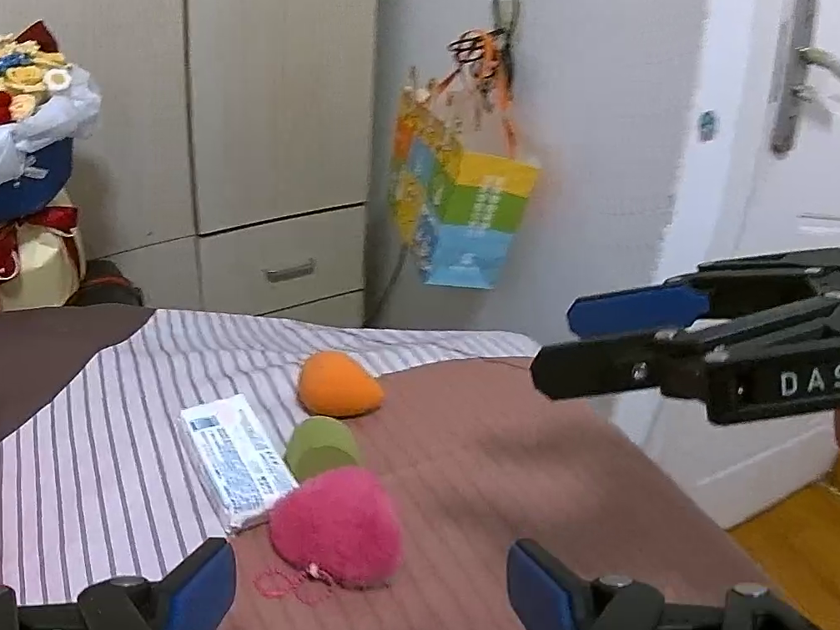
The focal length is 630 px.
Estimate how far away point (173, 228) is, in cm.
98.3
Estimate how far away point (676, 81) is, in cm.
52.7
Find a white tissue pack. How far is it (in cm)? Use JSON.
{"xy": [243, 475], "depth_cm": 31.3}
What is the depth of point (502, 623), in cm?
27.6
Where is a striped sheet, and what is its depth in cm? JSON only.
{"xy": [96, 494], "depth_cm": 31.9}
